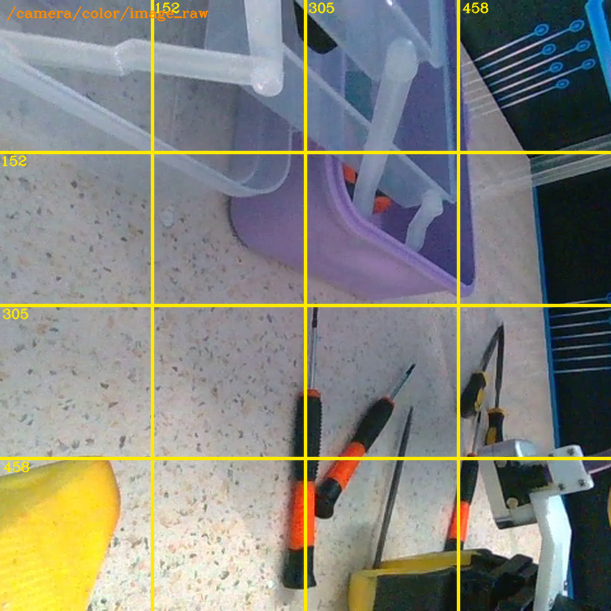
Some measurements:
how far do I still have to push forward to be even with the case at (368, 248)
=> 15.0 centimeters.
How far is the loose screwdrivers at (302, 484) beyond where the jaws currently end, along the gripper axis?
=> 11.2 centimeters.
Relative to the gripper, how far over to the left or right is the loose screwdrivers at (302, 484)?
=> 3.0 centimeters left.
